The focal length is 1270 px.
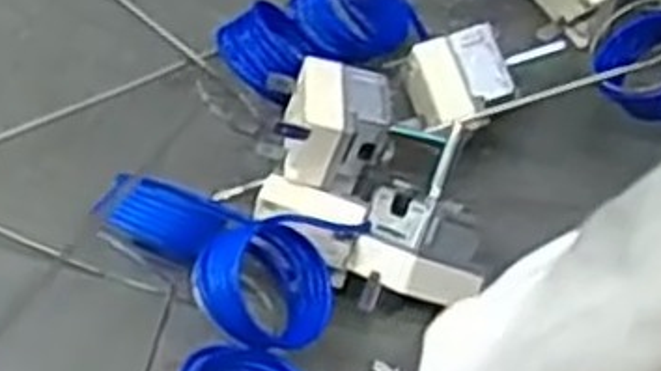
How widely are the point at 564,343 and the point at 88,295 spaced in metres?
0.26

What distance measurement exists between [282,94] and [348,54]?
3.9 centimetres

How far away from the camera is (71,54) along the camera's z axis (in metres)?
0.50

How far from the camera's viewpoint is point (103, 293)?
1.498 ft

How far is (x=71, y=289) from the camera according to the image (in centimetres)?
45.8

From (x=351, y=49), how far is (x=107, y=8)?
10.9cm

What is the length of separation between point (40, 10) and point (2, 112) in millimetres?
49

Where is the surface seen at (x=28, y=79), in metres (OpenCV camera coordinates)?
(-0.120, -0.042, 0.499)

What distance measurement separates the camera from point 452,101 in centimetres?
44.4

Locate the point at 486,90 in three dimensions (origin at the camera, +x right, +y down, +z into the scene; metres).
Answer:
(0.055, -0.033, 0.448)

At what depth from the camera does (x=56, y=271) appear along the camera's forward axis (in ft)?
1.51

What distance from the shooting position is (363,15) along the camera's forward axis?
0.47 metres

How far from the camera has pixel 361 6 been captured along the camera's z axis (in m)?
0.47

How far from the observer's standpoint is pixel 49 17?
0.51 m

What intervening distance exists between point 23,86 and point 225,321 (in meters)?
0.16

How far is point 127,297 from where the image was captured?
45.6 cm

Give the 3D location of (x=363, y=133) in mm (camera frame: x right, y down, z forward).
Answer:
(11, -17, 422)
